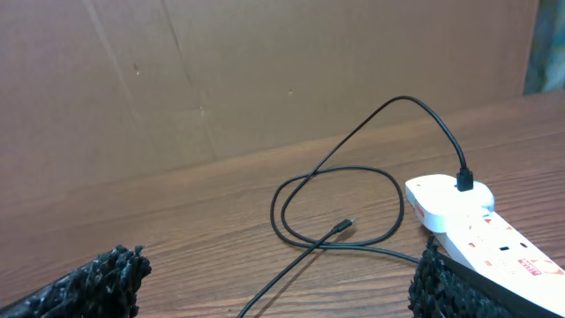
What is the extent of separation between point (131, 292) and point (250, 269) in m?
0.265

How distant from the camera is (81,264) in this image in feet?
1.380

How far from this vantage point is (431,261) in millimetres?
87

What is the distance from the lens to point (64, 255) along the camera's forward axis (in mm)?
452

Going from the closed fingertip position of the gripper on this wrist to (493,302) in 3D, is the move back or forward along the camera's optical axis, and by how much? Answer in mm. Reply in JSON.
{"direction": "back", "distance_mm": 32}

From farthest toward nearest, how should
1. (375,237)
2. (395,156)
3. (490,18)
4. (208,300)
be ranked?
1. (490,18)
2. (395,156)
3. (375,237)
4. (208,300)

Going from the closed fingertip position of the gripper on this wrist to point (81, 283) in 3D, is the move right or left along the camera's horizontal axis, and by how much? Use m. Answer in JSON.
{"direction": "left", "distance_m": 0.048}

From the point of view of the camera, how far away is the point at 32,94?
0.595 metres

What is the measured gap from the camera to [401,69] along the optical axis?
0.570 meters

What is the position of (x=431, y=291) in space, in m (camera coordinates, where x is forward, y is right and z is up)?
(0.086, 0.046, -0.041)

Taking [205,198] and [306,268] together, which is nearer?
[306,268]

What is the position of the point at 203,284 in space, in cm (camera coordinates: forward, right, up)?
(33.4, -8.9, -14.9)

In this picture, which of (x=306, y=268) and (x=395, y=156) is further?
(x=395, y=156)

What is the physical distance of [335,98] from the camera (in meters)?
0.596

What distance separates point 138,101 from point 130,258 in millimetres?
591

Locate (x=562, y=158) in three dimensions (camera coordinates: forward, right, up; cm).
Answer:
(38.5, 38.3, -0.1)

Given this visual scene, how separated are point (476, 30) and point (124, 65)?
68.7 centimetres

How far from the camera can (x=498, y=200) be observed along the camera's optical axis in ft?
1.128

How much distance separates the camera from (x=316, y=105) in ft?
1.977

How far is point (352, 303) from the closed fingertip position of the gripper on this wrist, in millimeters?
217

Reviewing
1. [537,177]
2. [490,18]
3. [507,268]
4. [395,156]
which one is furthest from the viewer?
[490,18]

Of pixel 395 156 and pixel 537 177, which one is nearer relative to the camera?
pixel 537 177

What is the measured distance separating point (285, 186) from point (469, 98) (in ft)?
1.438

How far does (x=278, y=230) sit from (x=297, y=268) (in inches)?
2.86

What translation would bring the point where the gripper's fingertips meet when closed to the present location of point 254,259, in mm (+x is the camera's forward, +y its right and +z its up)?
(256, -31, -90)

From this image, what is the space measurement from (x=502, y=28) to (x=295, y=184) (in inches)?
19.43

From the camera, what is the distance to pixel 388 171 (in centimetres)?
45.4
